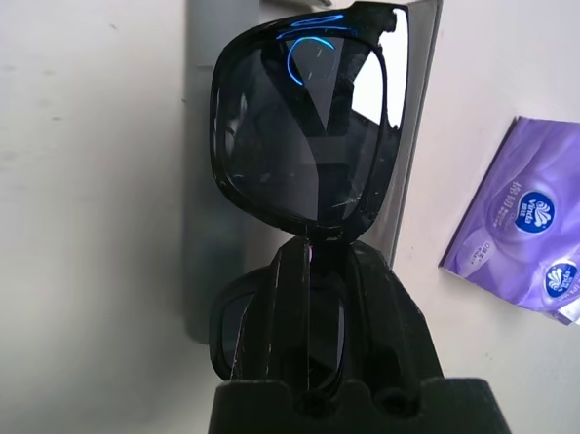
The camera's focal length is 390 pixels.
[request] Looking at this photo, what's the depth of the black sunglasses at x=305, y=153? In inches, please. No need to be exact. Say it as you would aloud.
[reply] Five inches.
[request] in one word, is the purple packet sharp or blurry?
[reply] sharp
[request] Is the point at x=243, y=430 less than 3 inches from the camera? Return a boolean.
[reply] True
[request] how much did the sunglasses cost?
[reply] can't tell from the photo
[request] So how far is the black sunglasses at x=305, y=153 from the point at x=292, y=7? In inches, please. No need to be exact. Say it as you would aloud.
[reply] Three inches.
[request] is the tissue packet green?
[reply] no, it isn't
